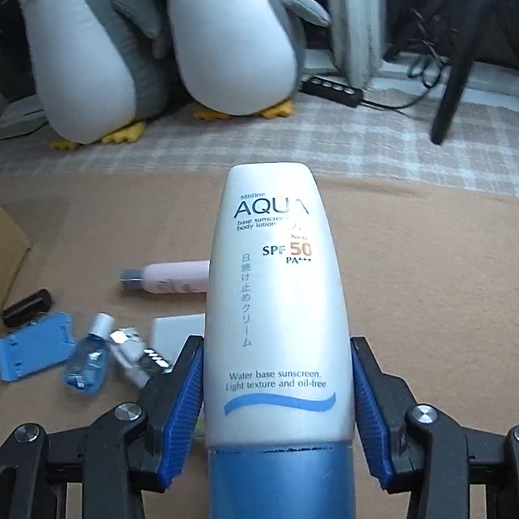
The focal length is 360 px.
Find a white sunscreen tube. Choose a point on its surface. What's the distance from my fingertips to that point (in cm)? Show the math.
Where the fingertips would meet: at (277, 352), depth ≈ 12.9 cm
White sunscreen tube: at (280, 315), depth ≈ 10.1 cm
Ahead = object depth - fingertip depth = 10.1 - 12.9 = -2.8 cm
Right of the fingertips ≈ 0.0 cm
Down from the fingertips ≈ -1.9 cm
Distance = sqrt(ahead^2 + right^2 + down^2) = sqrt((-2.8)^2 + 0.0^2 + (-1.9)^2) = 3.4 cm
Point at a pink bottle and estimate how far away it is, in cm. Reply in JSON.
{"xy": [171, 283], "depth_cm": 22.1}
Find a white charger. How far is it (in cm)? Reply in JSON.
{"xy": [174, 335], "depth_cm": 19.2}
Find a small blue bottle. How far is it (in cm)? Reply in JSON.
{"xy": [88, 361], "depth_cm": 20.1}
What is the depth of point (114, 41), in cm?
28.7
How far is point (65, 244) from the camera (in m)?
0.283
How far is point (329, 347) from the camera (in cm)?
9.9
